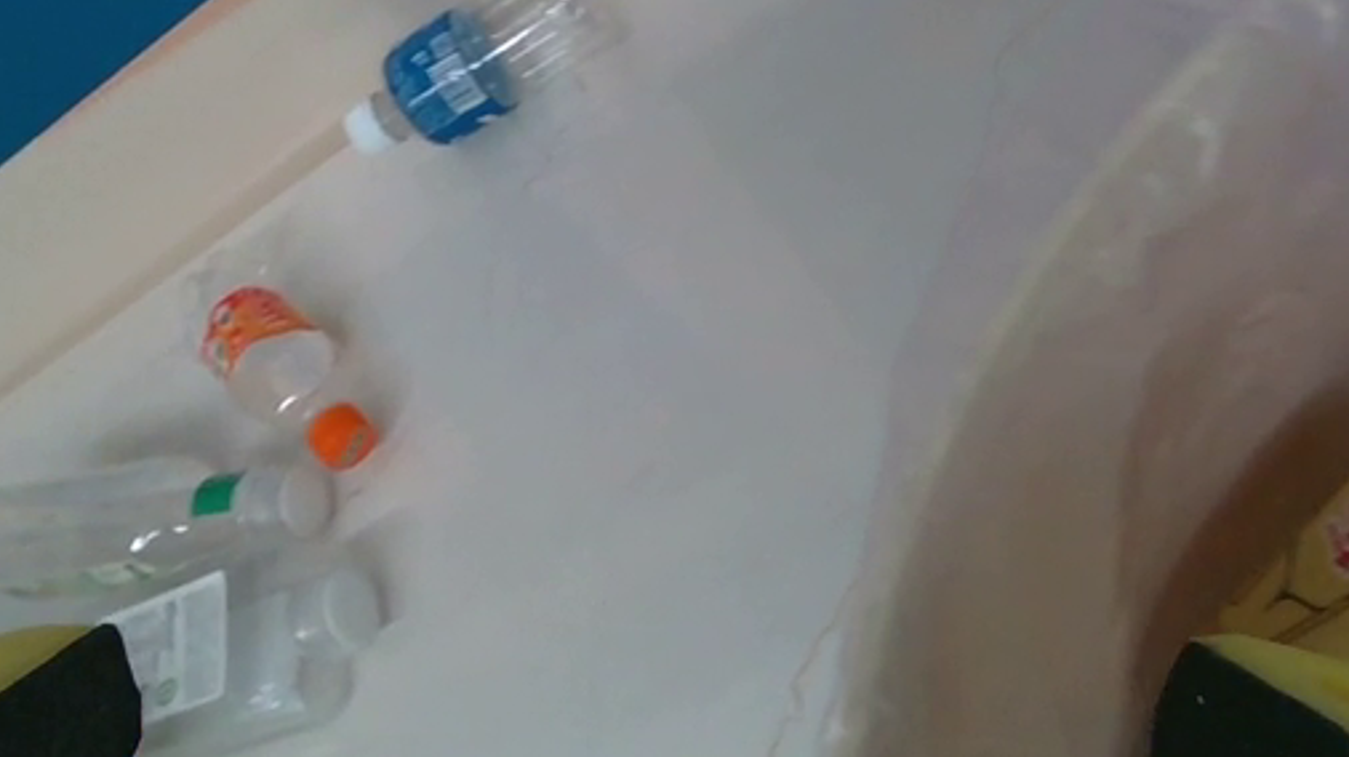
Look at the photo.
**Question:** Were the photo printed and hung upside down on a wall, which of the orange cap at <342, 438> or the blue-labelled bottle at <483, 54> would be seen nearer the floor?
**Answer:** the blue-labelled bottle

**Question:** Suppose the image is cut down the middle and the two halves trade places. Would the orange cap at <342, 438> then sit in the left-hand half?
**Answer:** no

